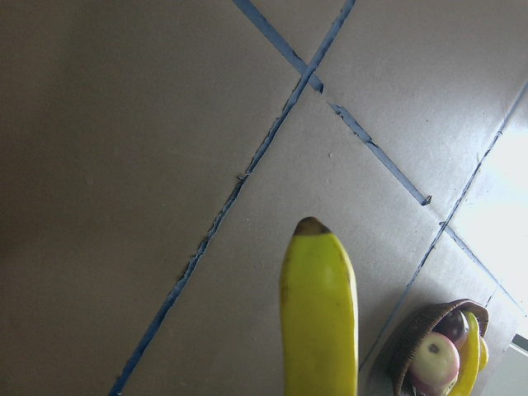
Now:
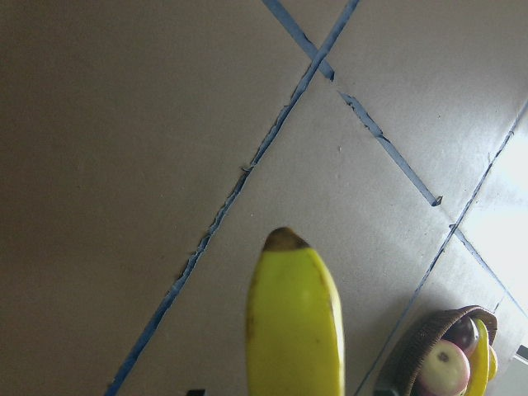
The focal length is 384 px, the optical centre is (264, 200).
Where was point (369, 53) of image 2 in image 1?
[356, 65]
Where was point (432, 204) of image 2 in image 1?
[422, 203]
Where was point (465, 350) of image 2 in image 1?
[455, 341]
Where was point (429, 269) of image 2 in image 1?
[420, 265]
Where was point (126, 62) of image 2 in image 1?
[129, 86]
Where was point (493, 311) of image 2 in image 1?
[486, 303]
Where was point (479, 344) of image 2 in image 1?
[470, 336]
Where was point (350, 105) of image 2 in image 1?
[339, 114]
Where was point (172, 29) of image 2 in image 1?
[171, 54]
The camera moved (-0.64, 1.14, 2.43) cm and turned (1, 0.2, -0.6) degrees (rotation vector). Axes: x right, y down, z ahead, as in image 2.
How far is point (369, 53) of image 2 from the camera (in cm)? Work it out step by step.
Same point in image 1: (356, 65)
Lens distortion: small
With the camera's turn undone = (356, 65) rotated by (-1, -0.2, 0.6) degrees = (355, 74)
Parallax in y = 74 - 53 = 21 px
Pixels from centre = 74 - 200 = -126 px
Depth = (focal length · move down - pixels from centre · move ahead) / parallax = (384 · 1.14 - (-126) · 2.43) / 21 = (437.76 - (-306.18)) / 21 = 743.94 / 21 = 35.4 cm
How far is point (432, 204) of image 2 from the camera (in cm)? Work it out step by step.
Same point in image 1: (422, 203)
Lens distortion: small
With the camera's turn undone = (422, 203) rotated by (-1, -0.2, 0.6) degrees = (420, 211)
Parallax in x = 420 - 432 = -12 px
Pixels from centre = 420 - 264 = 156 px
Depth = (focal length · move right - pixels from centre · move ahead) / parallax = (384 · (-0.64) - 156 · 2.43) / (-12) = (-245.76 - 379.08) / (-12) = -624.84 / (-12) = 52.1 cm
